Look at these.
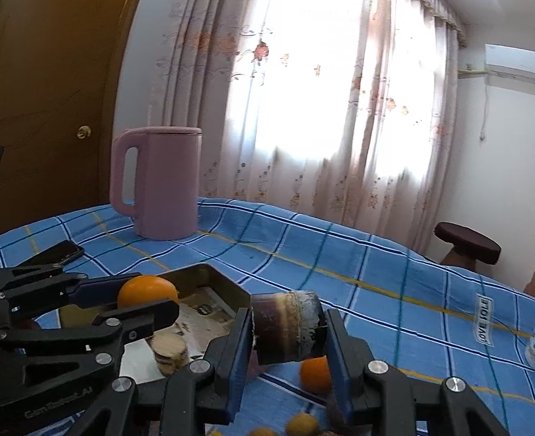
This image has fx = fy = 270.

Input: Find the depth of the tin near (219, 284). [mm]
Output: 318 mm
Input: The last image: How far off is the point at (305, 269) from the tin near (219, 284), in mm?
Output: 168 mm
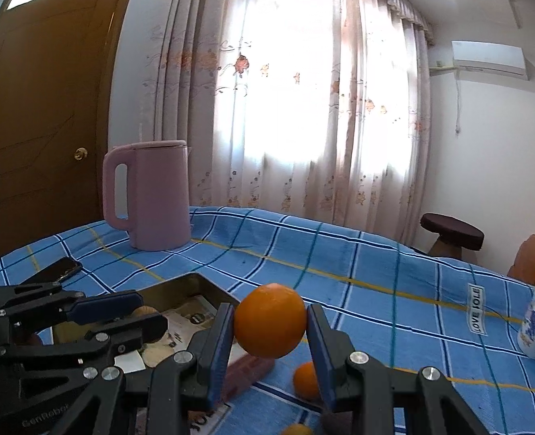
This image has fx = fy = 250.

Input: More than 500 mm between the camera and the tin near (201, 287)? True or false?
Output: False
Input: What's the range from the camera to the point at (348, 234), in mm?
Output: 432 mm
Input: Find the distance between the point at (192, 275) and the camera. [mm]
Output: 296 mm
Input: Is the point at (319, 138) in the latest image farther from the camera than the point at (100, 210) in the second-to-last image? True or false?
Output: True
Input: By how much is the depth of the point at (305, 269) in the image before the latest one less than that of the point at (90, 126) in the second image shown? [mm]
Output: 407 mm
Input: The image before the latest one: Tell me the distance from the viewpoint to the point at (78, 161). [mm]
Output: 887 mm
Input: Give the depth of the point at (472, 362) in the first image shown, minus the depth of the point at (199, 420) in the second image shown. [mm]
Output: 79 mm
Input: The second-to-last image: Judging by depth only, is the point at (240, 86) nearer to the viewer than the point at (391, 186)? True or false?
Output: True
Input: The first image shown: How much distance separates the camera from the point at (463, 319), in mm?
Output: 308 mm
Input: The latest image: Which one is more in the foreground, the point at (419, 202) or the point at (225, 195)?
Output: The point at (225, 195)
